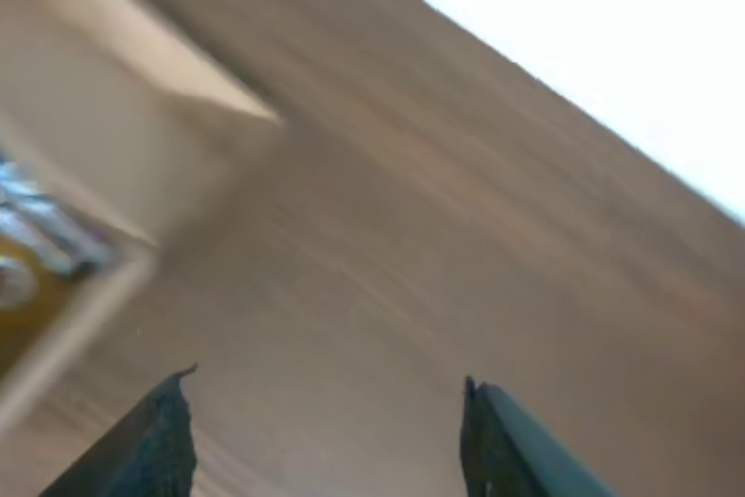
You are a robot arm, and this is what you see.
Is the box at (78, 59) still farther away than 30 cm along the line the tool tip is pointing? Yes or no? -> Yes
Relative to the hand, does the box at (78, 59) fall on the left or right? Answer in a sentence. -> Pretty sure it's left.
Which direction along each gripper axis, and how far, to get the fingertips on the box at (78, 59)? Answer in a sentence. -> It's 18.7 cm to the left, 6.0 cm down and 40.5 cm forward.
